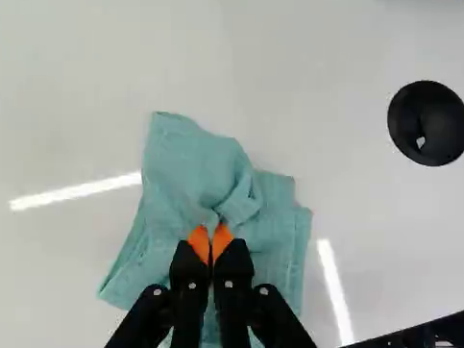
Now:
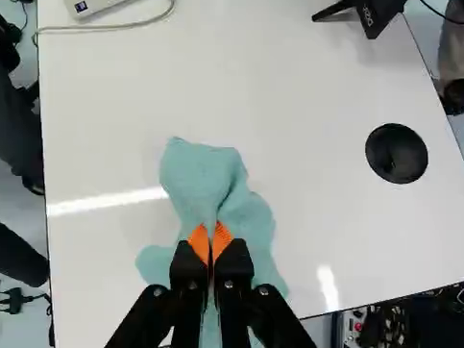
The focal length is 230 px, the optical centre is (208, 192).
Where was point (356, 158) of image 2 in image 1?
[375, 131]
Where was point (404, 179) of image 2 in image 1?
[440, 158]
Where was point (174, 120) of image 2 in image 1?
[115, 90]
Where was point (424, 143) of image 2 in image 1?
out of view
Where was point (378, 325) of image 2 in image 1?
hidden
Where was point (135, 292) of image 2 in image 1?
[76, 333]
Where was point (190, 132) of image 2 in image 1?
[139, 105]
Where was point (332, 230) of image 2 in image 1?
[342, 234]
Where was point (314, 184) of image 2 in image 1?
[316, 171]
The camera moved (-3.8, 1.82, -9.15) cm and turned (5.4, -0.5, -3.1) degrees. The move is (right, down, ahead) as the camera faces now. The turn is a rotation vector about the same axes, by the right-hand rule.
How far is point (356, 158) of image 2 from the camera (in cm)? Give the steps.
Match in image 1: (375, 131)
Lens distortion: small
With the camera's turn undone = (375, 131) rotated by (-5.4, 0.5, 3.1) degrees = (377, 162)
Parallax in x = 377 - 356 = 21 px
Pixels from centre = 377 - 208 = 169 px
Depth = (focal length * move right - pixels from centre * move ahead) / parallax = (230 * (-3.8) - 169 * (-9.15)) / 21 = (-874 - (-1546.35)) / 21 = 672.35 / 21 = 32.0 cm
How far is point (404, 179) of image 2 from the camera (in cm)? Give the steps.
Match in image 1: (440, 158)
Lens distortion: small
With the camera's turn undone = (440, 158) rotated by (-5.4, 0.5, 3.1) degrees = (443, 192)
Parallax in x = 443 - 404 = 39 px
Pixels from centre = 443 - 208 = 235 px
Depth = (focal length * move right - pixels from centre * move ahead) / parallax = (230 * (-3.8) - 235 * (-9.15)) / 39 = (-874 - (-2150.25)) / 39 = 1276.25 / 39 = 32.7 cm
